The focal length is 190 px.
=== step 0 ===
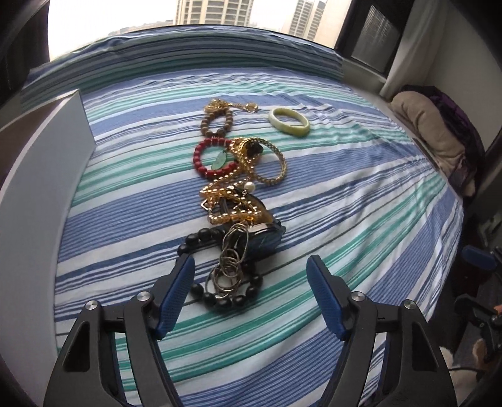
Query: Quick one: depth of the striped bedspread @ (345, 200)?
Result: Roughly 0.235 metres
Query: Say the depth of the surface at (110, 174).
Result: Roughly 0.192 metres
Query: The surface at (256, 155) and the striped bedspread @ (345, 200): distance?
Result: Roughly 0.132 metres
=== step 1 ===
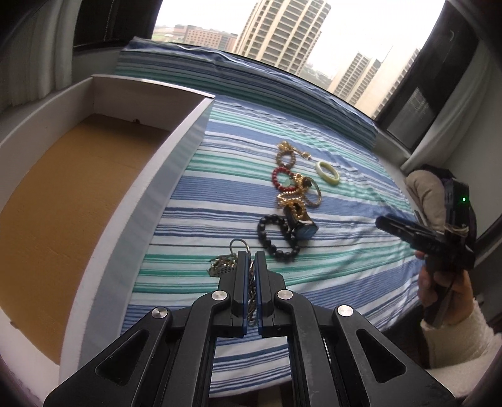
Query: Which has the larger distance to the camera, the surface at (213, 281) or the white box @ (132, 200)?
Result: The surface at (213, 281)
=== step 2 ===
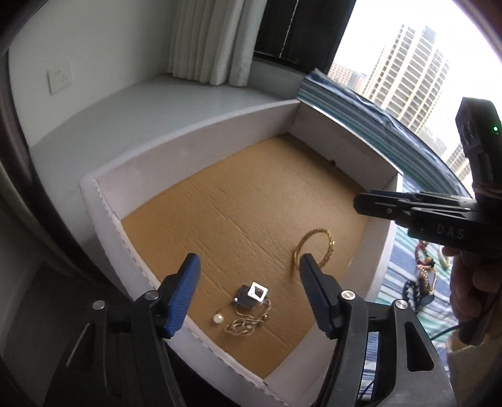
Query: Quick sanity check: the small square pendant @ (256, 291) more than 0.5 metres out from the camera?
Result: No
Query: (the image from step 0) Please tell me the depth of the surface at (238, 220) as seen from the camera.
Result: Roughly 0.164 metres
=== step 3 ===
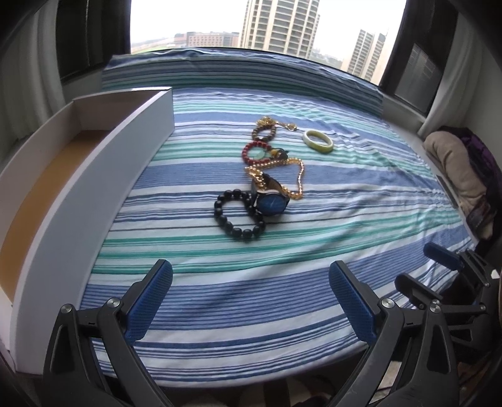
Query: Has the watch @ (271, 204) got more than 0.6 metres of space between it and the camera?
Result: No
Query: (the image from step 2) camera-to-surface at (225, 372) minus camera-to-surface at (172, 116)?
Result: Roughly -0.347 metres
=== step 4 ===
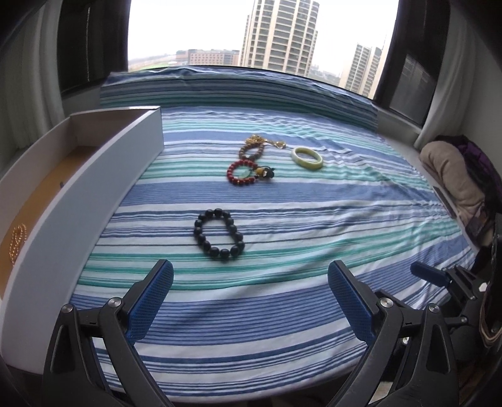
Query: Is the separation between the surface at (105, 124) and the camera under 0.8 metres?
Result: Yes
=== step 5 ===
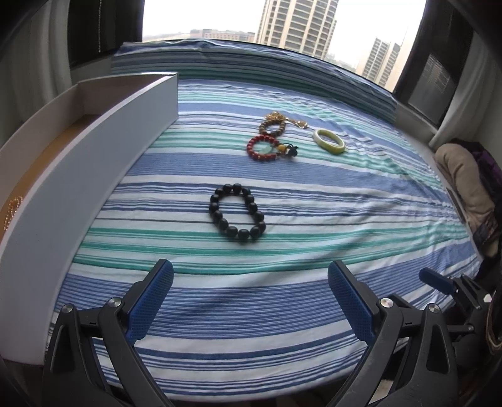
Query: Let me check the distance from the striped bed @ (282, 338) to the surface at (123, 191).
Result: Roughly 0.256 metres
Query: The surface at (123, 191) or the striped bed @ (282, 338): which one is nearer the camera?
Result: The striped bed @ (282, 338)
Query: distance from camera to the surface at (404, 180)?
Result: Roughly 0.373 metres
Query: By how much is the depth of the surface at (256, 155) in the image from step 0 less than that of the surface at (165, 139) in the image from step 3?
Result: 0.098 metres
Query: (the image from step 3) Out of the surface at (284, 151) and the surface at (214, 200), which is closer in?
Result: The surface at (214, 200)
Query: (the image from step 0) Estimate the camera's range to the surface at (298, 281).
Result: Roughly 0.167 metres
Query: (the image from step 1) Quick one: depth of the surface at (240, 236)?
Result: Roughly 0.273 metres
